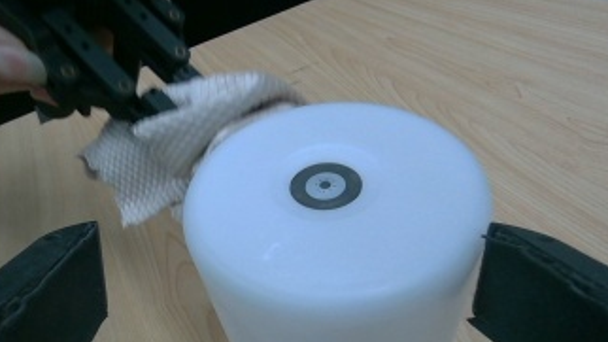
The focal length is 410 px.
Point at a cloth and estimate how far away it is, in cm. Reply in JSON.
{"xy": [146, 153], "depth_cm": 17.8}
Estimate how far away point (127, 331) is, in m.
0.234
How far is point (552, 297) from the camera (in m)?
0.071
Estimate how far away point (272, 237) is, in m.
0.104
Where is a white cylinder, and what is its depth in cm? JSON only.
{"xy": [337, 205], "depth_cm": 10.7}
